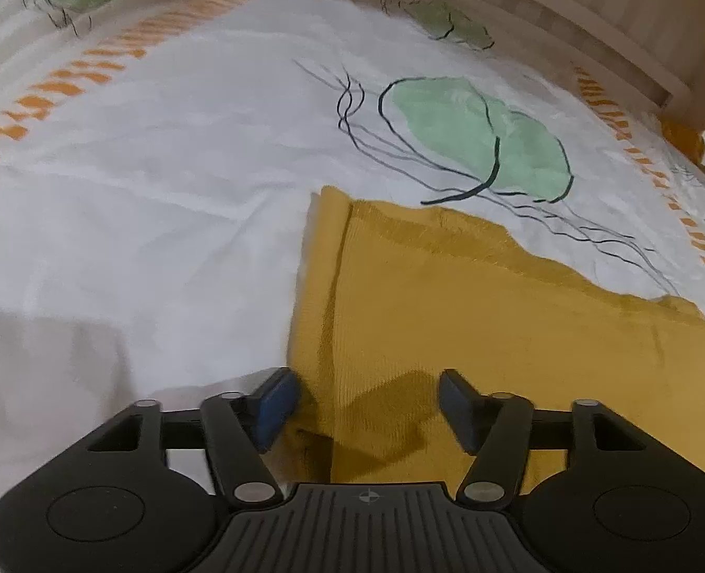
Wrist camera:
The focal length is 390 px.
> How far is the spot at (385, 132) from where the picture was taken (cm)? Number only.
33.1
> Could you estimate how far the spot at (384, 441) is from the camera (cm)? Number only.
14.1
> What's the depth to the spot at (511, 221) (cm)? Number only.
28.0
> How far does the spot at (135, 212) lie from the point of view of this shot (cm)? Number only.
18.7
